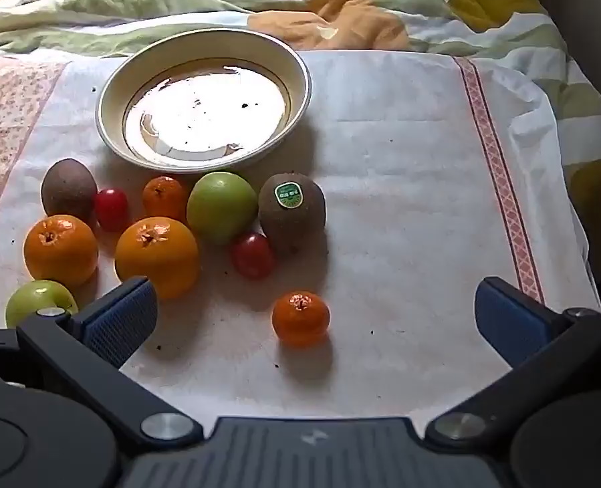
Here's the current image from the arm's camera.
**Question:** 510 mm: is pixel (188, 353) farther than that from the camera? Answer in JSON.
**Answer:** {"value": false}

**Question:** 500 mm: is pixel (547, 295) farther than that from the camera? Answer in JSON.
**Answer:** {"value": false}

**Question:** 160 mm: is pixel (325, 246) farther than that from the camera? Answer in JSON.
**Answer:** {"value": true}

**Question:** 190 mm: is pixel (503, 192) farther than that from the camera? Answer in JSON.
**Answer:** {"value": true}

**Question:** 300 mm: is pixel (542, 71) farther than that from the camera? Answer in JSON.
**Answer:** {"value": true}

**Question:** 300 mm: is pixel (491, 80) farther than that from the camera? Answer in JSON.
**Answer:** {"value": true}

